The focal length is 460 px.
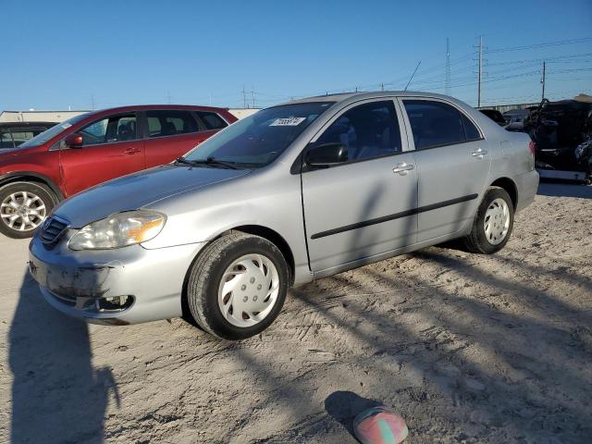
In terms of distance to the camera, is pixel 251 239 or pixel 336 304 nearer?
pixel 251 239

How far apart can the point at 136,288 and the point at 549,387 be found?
2.22m

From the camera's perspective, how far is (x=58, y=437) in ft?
6.86

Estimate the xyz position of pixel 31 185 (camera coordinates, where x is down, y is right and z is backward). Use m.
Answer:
(-0.47, -3.40, -5.87)

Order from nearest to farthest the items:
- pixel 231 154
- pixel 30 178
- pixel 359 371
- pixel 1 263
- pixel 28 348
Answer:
pixel 359 371 → pixel 28 348 → pixel 231 154 → pixel 1 263 → pixel 30 178

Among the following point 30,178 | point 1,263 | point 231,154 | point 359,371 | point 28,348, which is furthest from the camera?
point 30,178

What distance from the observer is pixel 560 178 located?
8578 mm

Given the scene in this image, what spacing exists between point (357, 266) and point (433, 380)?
125cm

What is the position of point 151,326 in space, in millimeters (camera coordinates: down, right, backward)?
(741, -1022, -3221)

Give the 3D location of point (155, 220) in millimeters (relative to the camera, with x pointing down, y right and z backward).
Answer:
(-8, -813, -2646)

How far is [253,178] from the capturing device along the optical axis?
117 inches

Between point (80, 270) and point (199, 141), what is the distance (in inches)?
165

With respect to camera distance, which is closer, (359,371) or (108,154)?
(359,371)

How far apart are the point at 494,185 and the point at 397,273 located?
1.33 m

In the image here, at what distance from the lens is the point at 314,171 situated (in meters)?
3.17

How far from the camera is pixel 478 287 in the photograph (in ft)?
11.7

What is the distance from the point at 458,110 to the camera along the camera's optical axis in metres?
4.19

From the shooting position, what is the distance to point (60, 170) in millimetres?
5879

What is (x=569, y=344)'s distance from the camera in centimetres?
263

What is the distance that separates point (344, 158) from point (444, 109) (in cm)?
149

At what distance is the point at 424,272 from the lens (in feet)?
13.0

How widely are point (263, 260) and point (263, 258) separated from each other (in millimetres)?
15

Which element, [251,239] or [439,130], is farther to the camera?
[439,130]
